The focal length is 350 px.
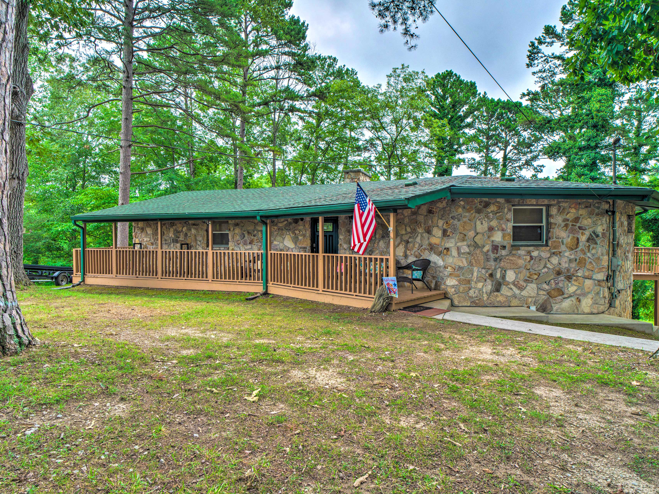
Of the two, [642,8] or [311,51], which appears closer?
[642,8]

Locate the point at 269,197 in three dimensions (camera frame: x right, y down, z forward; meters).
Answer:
(-2.09, -1.74, 12.29)

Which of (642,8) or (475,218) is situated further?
(475,218)

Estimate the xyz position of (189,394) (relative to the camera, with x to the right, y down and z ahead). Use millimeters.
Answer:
(-1220, 1288, 3077)

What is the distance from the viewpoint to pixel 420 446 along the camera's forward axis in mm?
2352

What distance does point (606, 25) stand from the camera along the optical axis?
673 cm

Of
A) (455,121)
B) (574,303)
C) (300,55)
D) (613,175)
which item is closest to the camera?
(574,303)

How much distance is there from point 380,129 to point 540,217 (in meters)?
16.9

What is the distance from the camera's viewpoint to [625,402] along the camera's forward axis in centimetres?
306

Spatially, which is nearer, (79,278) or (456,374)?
(456,374)

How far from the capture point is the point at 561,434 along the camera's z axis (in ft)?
8.29

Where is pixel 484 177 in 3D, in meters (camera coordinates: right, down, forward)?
(4.33, -1.95, 9.83)

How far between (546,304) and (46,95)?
25816mm

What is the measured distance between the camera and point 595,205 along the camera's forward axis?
7.77m

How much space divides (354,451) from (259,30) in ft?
72.9

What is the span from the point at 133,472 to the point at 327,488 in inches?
44.3

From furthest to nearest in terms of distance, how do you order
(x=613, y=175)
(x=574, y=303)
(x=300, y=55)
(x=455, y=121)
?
1. (x=455, y=121)
2. (x=300, y=55)
3. (x=613, y=175)
4. (x=574, y=303)

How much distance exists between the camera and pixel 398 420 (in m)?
2.70

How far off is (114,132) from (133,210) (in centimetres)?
1228

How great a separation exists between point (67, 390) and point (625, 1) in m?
9.60

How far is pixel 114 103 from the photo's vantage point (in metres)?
21.4

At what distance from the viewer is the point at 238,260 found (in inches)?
398

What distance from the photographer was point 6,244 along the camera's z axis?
148 inches
